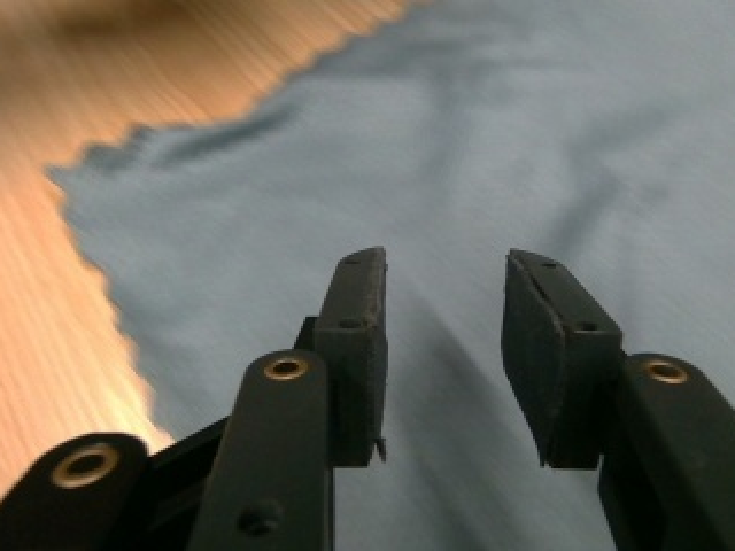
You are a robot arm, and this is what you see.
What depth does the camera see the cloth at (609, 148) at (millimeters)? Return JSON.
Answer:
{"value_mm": 150}
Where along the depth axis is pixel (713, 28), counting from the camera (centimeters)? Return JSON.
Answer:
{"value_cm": 17.3}
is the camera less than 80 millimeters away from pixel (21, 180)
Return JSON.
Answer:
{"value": false}
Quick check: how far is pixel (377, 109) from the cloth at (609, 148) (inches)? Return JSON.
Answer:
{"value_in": 3.0}
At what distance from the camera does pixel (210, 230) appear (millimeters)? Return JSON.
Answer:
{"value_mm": 148}
